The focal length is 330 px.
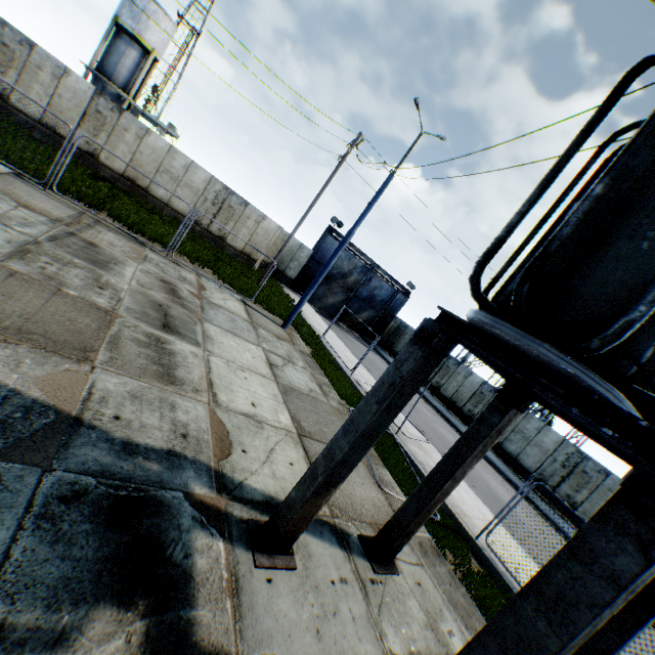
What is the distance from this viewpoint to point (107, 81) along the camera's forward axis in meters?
27.9

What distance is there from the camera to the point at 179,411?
5297 mm

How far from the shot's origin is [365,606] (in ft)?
14.2

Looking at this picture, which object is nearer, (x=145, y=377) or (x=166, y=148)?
(x=145, y=377)

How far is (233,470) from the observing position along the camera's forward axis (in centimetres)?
494

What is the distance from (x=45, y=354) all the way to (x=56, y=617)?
336 cm

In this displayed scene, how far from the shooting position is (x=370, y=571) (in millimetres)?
4926

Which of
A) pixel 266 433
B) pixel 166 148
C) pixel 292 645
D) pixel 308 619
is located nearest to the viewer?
pixel 292 645

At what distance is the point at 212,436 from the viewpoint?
17.3 feet

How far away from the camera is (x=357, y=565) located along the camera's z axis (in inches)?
191

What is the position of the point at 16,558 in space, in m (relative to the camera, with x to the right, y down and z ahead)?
(-2.45, 1.82, 2.58)

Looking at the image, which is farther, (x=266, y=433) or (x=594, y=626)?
(x=266, y=433)

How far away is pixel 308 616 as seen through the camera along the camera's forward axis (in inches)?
145

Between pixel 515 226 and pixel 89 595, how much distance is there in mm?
4757

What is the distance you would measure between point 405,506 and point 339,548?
1.20 metres

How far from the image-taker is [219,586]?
11.0 ft

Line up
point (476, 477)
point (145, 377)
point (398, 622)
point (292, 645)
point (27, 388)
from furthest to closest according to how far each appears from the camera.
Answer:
point (476, 477) → point (145, 377) → point (398, 622) → point (27, 388) → point (292, 645)

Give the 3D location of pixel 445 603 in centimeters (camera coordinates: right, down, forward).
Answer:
(194, 454, 539)

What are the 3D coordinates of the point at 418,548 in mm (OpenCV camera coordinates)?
(1733, 4220, 6266)

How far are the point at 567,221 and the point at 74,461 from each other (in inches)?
200

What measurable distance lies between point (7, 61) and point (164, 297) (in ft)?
50.7

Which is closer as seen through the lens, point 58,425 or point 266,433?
point 58,425

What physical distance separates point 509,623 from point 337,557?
3.19 meters
